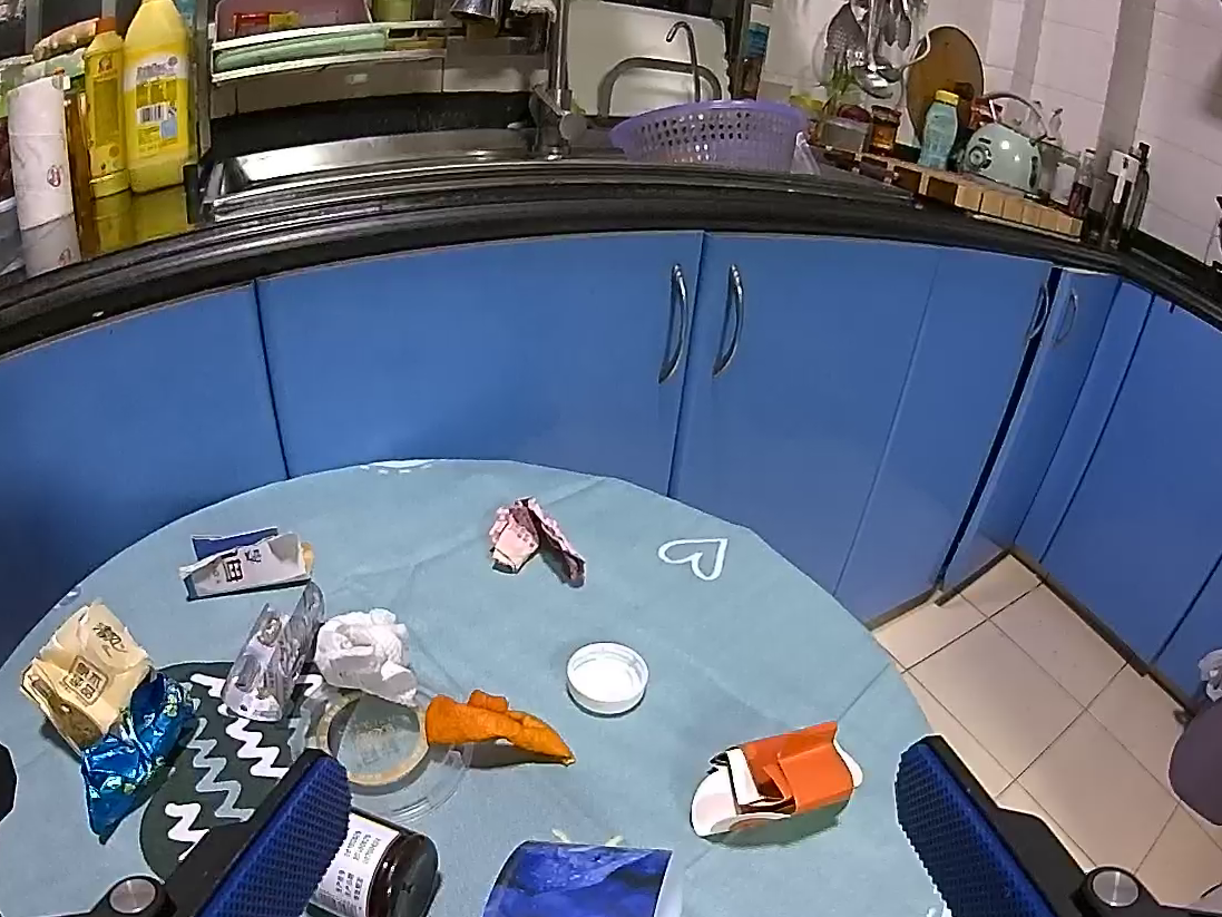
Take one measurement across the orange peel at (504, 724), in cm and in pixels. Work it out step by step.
Physical size ~ 6.1 cm
Edge pixels: (425, 714), (556, 731)
Size in pixels = sqrt((556 - 425)**2 + (731 - 714)**2) = 132 px
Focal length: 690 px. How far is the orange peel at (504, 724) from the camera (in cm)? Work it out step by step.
Depth = focal length * physical size / size in pixels = 690 * 6.1 / 132 = 31.9 cm
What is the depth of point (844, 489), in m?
0.912
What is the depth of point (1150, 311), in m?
1.005
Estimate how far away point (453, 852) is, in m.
0.267
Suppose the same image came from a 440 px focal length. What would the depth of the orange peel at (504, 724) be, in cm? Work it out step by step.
Depth = focal length * physical size / size in pixels = 440 * 6.1 / 132 = 20.3 cm
